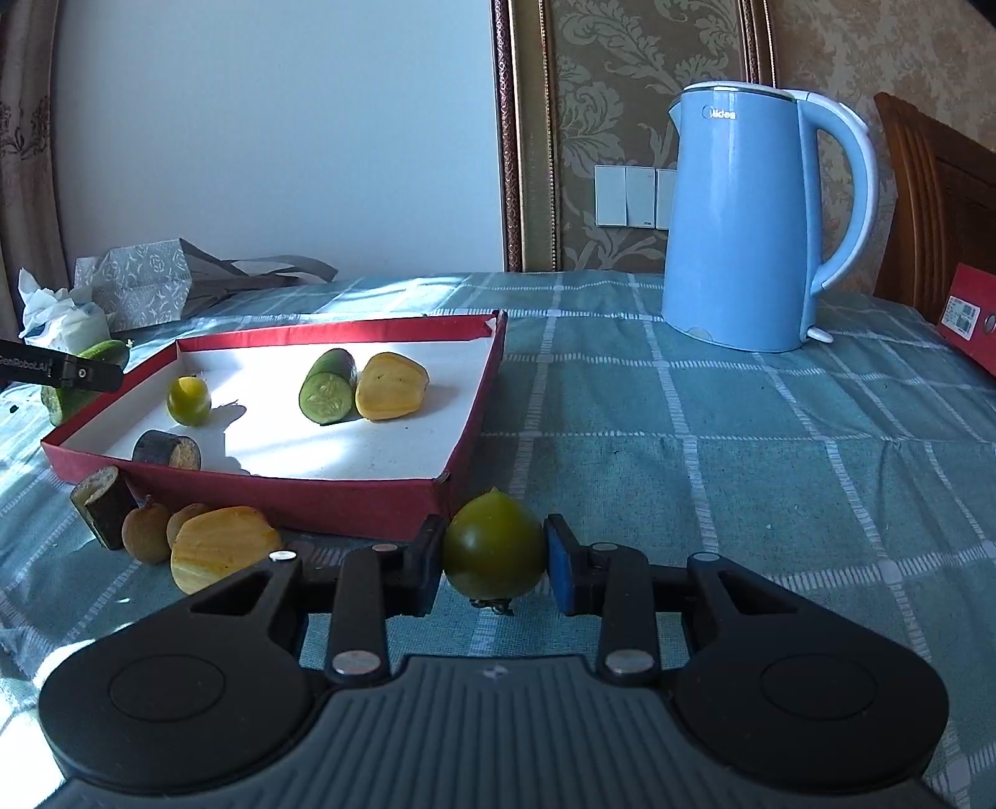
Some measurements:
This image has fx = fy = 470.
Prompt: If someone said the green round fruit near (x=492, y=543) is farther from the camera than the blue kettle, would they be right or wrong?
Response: wrong

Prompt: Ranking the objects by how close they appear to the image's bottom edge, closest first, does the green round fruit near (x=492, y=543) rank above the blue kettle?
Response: yes

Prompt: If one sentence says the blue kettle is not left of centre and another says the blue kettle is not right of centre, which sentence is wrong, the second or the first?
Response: the second

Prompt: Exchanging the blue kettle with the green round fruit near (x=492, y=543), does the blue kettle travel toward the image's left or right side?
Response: left

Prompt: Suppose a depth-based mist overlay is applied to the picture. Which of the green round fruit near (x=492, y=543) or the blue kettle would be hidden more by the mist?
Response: the blue kettle

